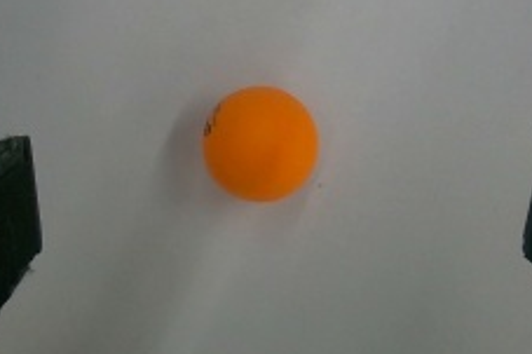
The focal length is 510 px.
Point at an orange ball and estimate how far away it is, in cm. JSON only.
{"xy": [258, 137], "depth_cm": 16.6}
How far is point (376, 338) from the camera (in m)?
0.20
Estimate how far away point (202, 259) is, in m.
0.20
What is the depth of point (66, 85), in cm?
20.6
